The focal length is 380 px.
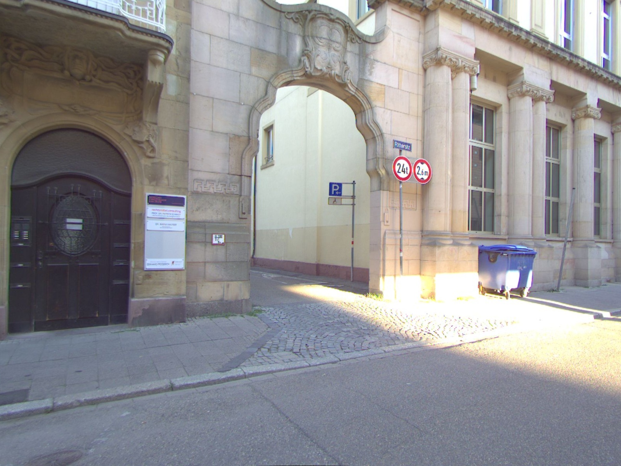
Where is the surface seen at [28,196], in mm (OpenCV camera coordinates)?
(-4157, -514, 5586)

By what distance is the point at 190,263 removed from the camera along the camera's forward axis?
681cm

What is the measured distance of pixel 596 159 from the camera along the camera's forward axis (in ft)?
50.2

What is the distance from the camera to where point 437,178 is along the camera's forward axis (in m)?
9.55

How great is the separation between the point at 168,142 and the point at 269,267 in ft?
34.6

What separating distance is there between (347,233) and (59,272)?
8.33 meters

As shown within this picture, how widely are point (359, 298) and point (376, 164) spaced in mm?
3102

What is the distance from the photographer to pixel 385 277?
30.0 feet

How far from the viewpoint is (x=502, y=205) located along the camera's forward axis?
1170cm

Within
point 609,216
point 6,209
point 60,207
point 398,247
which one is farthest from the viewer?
point 609,216

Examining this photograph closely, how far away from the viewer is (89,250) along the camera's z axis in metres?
6.01

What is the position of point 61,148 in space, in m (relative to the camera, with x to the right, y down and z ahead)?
(-6.84, -2.24, 10.43)

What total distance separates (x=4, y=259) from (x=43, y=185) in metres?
1.16

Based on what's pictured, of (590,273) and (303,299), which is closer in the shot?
(303,299)

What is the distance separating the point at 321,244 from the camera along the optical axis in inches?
538

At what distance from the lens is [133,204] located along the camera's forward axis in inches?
240

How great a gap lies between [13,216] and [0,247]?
473 mm

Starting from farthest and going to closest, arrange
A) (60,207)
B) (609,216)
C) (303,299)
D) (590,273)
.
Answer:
(609,216)
(590,273)
(303,299)
(60,207)

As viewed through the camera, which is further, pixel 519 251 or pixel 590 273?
pixel 590 273

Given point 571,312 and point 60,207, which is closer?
point 60,207

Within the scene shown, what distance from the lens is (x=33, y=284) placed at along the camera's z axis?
5648 mm

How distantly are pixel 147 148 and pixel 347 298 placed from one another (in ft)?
16.9

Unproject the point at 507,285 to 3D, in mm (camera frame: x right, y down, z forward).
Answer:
(5154, 1313, 10088)
